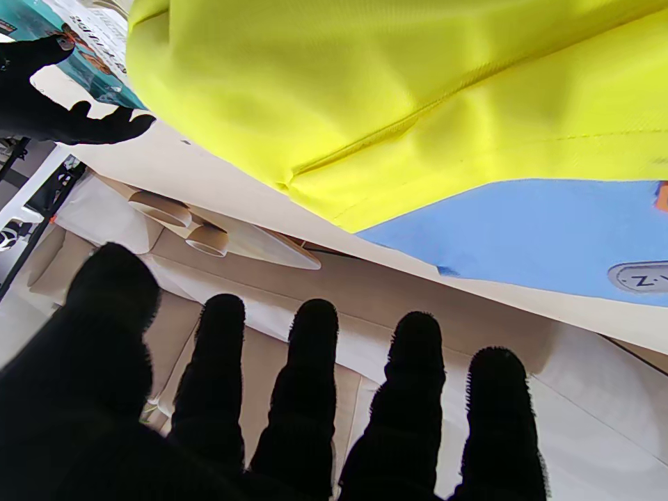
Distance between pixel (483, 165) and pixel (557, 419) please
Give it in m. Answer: 0.460 metres
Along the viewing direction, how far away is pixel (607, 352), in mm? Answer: 518 millimetres
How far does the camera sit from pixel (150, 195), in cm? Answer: 89.1 centimetres
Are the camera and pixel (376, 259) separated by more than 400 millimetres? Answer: yes
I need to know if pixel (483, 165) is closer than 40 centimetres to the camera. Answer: yes
